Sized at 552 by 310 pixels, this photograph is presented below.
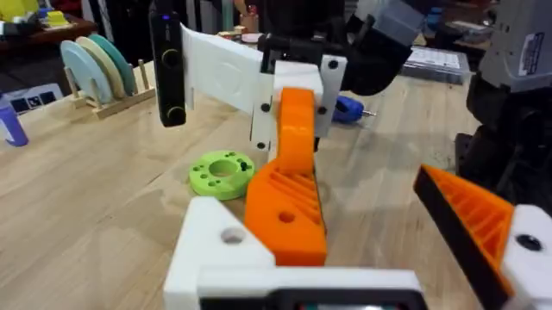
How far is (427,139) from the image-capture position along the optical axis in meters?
0.55

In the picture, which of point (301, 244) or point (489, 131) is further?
point (489, 131)

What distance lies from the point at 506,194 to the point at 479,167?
0.149ft

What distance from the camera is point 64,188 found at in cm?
40.6

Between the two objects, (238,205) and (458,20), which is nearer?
(238,205)

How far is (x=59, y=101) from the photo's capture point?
0.59 m

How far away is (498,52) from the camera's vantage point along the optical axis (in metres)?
0.34

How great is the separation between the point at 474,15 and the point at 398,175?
1.59 metres

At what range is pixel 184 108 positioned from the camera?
1.159 ft

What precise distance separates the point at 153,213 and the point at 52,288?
118 millimetres

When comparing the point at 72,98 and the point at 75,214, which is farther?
the point at 72,98

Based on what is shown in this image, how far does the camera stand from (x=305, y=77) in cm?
21.6

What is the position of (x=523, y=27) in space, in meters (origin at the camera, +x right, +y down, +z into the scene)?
(0.243, -0.127, 0.306)

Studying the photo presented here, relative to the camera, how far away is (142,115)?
0.56 m

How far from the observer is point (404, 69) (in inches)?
30.73

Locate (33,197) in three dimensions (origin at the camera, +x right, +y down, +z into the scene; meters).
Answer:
(-0.299, 0.049, 0.390)

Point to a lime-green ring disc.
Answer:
(222, 173)

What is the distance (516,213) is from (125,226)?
0.36 m
